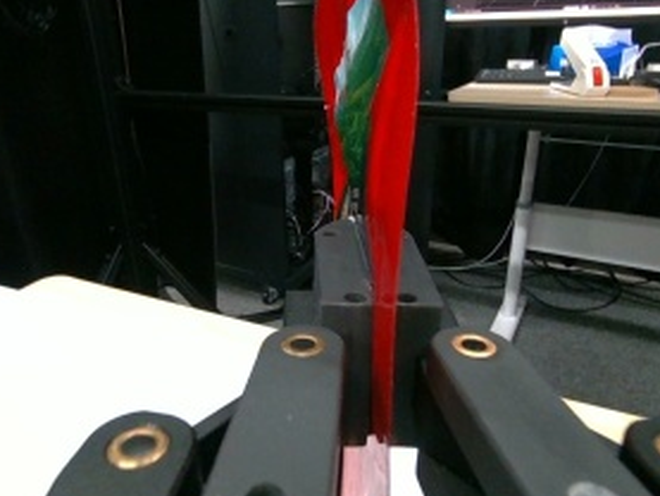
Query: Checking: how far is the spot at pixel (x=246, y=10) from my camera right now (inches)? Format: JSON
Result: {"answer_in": 54.5}
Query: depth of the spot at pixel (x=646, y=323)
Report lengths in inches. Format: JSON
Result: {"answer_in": 65.2}
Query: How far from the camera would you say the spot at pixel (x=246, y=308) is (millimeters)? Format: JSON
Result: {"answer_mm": 1654}
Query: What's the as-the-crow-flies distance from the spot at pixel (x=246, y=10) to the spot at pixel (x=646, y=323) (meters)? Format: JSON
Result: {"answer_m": 1.528}
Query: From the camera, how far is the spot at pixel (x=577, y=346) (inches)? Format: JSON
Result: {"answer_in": 61.1}
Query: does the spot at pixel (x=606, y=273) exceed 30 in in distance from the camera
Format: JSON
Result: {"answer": true}
